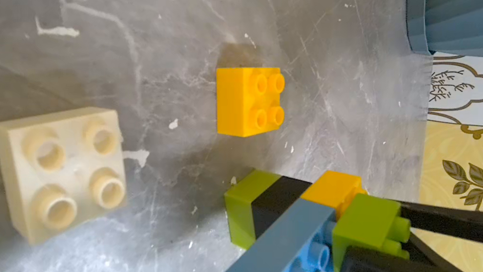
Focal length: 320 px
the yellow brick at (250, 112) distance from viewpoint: 15.6 cm
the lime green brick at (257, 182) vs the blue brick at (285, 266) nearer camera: the blue brick
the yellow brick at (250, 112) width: 3.4 cm
